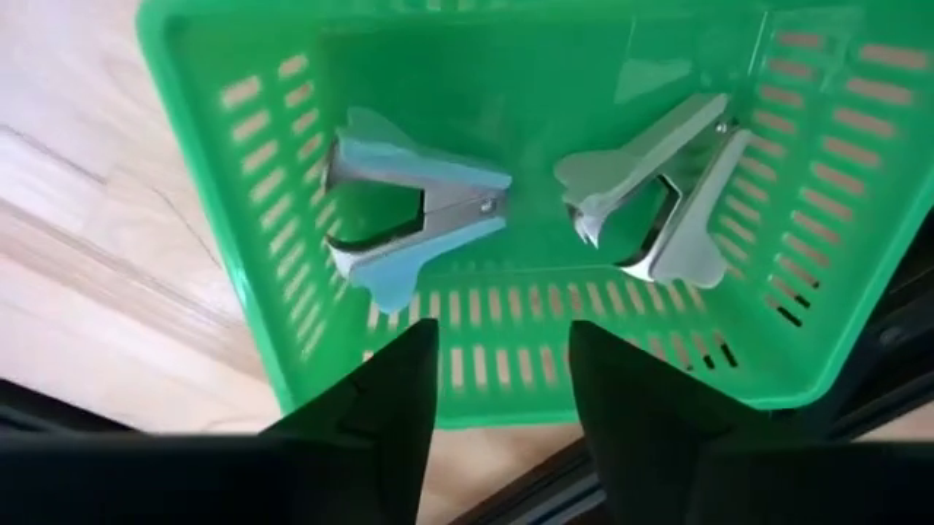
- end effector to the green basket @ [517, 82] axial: 48 millimeters.
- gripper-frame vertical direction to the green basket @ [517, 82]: Up.
